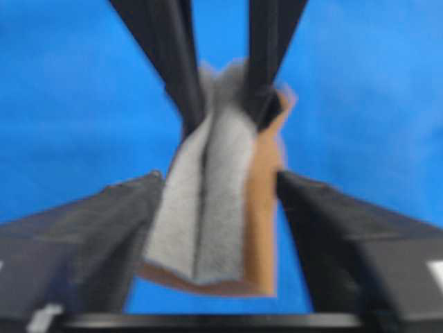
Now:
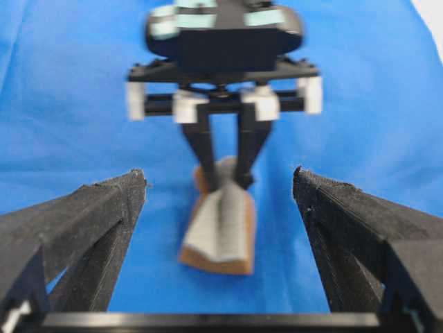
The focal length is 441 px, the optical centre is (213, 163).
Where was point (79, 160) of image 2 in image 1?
[43, 109]
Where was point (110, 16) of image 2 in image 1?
out of view
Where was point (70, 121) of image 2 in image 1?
[30, 52]
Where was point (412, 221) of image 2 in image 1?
on the gripper
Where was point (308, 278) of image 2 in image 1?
hidden
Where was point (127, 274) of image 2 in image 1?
hidden
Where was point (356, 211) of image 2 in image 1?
on the gripper
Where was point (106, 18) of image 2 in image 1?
out of view
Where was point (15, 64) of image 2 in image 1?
out of view
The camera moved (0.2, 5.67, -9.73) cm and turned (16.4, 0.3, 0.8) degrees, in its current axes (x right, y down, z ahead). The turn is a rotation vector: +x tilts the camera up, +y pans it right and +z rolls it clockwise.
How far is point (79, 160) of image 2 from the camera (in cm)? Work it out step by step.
Same point in image 1: (43, 109)
Lens distortion: small
With the camera's turn undone = (43, 109) rotated by (-16.4, -0.3, -0.8) degrees = (39, 239)
Shift in y = 239 - 160 = 79 px
Pixels from centre = 239 - 163 = 76 px
Depth = (focal length * move down - pixels from centre * move ahead) / shift = (441 * 5.67 - 76 * (-9.73)) / 79 = (2500.47 - (-739.48)) / 79 = 3239.95 / 79 = 41.0 cm
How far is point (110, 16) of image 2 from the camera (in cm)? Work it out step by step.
Same point in image 1: out of view, so can't triangulate
Depth: about 52.3 cm
